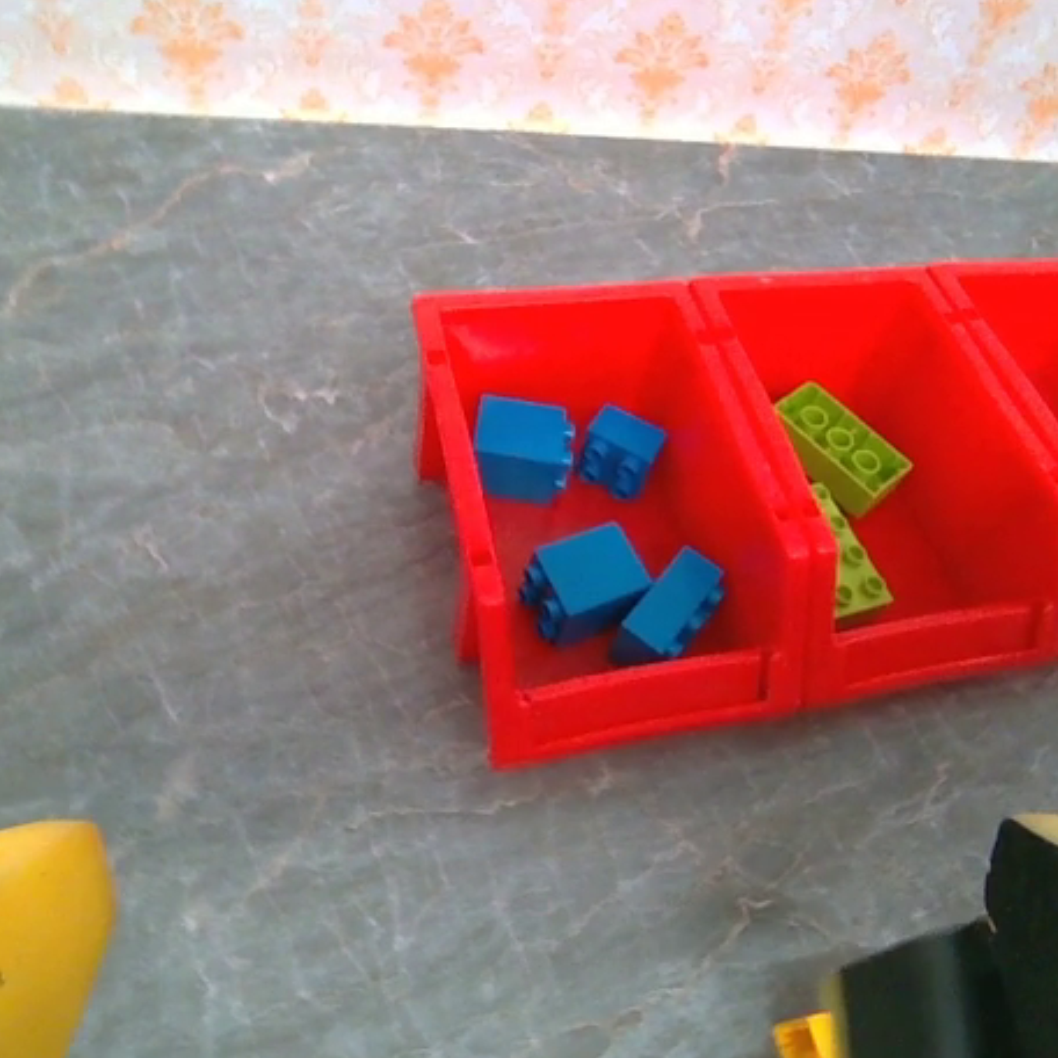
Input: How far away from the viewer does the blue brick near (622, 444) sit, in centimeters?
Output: I'd say 39.6 cm.
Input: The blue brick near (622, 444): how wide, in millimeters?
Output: Probably around 30 mm.
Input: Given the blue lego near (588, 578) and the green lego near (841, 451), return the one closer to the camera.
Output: the blue lego
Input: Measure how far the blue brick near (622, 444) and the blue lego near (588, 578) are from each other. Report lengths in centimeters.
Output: It's about 7.1 cm.
